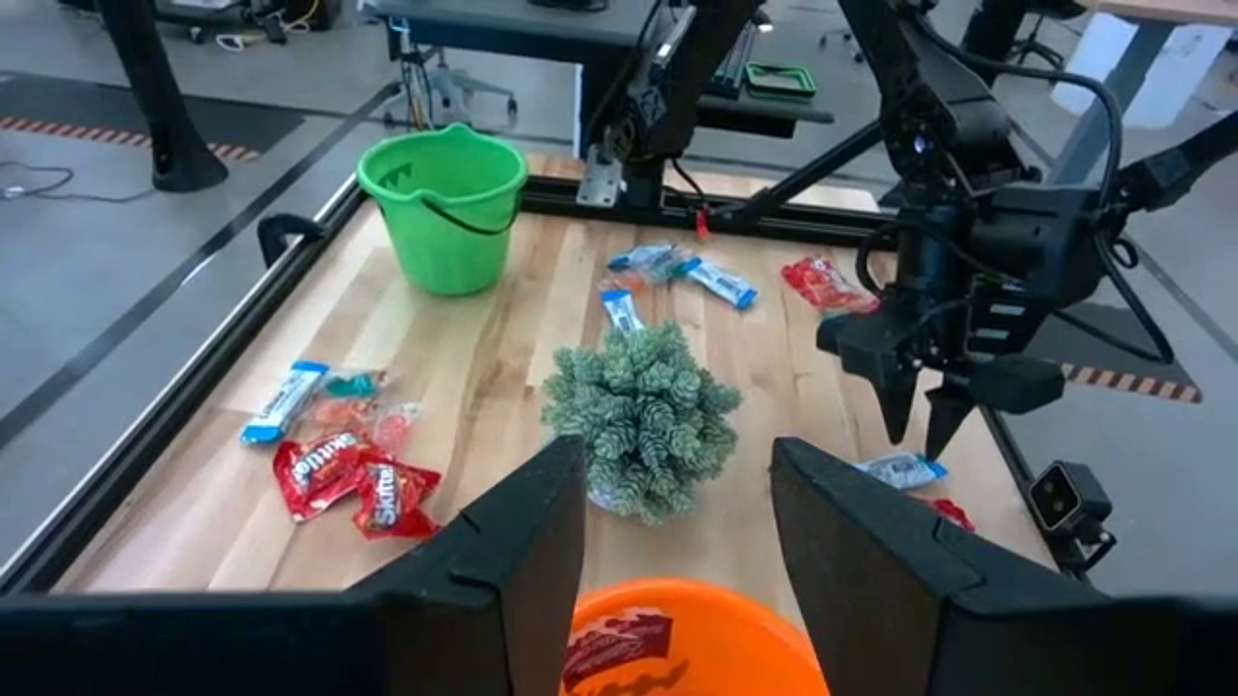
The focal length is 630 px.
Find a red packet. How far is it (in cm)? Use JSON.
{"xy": [397, 484], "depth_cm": 46.5}
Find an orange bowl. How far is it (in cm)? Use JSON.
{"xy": [672, 637], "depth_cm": 32.5}
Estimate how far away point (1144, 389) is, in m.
2.02
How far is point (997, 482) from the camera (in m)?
0.55
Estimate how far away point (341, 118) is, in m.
3.03
